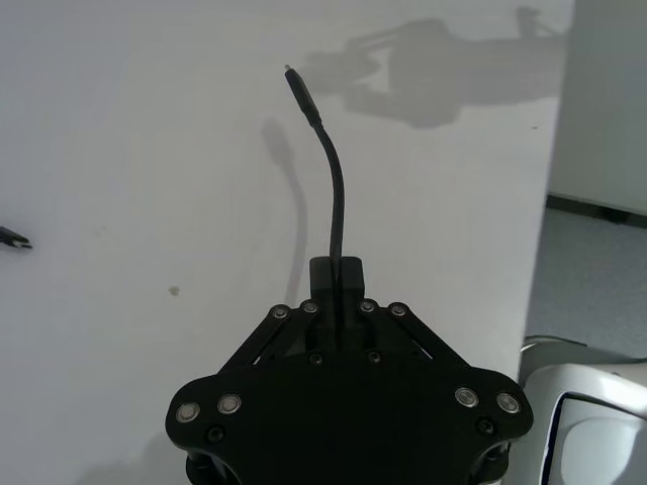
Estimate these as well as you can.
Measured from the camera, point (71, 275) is 22.1 cm away.
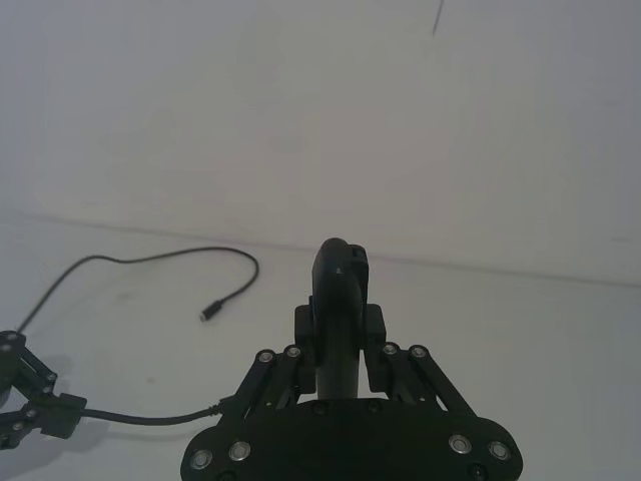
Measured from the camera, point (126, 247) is 52.8 cm away.
